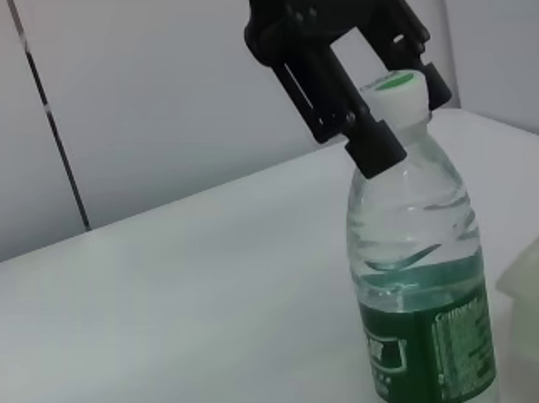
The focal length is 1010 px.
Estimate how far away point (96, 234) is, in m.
0.872
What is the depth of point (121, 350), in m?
0.672
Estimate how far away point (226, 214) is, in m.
0.844
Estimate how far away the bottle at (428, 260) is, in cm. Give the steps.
Actual span ≈ 5.8 cm
Edges: (352, 270), (481, 254)
Apparent span = sqrt((481 - 352)^2 + (270 - 254)^2) = 130 px
Distance = focal length * actual span / apparent span = 1010 * 5.8 / 130 = 45.1 cm
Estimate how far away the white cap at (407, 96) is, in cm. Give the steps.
Actual span ≈ 2.6 cm
Edges: (372, 110), (428, 89)
Apparent span = sqrt((428 - 372)^2 + (110 - 89)^2) = 60 px
Distance = focal length * actual span / apparent span = 1010 * 2.6 / 60 = 43.8 cm
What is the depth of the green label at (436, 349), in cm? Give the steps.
Actual span ≈ 5.6 cm
Edges: (371, 361), (492, 340)
Apparent span = sqrt((492 - 371)^2 + (361 - 340)^2) = 123 px
Distance = focal length * actual span / apparent span = 1010 * 5.6 / 123 = 46.0 cm
